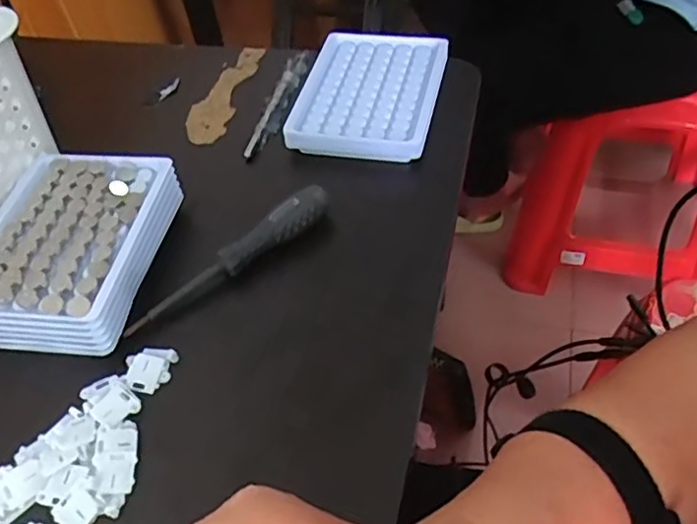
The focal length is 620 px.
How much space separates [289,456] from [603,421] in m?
0.146

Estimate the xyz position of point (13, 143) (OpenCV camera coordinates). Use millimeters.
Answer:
(-214, -76, 399)

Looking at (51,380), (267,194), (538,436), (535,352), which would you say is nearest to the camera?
(538,436)

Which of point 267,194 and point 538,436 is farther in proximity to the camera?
point 267,194

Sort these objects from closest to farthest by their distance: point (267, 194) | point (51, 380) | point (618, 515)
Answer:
point (618, 515) < point (51, 380) < point (267, 194)

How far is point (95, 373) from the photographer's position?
1.116 feet

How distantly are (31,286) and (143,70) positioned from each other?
0.242 metres

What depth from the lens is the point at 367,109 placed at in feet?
1.472

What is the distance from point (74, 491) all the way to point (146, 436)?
4.0cm

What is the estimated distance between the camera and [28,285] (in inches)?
13.56

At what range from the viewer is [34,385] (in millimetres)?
340

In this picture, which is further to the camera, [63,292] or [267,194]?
[267,194]

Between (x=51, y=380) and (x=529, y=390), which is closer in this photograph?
(x=51, y=380)

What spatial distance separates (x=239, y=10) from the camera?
0.941 meters

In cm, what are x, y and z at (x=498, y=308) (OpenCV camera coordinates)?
(34.9, 10.9, 145.2)

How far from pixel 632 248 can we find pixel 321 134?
0.916 metres

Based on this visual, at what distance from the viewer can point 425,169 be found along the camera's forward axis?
428 millimetres

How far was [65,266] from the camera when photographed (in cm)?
35.0

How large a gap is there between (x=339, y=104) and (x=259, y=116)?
0.221 ft

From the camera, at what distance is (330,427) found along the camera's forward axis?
0.302m

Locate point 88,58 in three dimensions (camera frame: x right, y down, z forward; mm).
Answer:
(-215, -168, 516)

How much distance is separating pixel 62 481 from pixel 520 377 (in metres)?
0.606

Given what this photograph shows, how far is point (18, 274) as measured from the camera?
1.146 feet
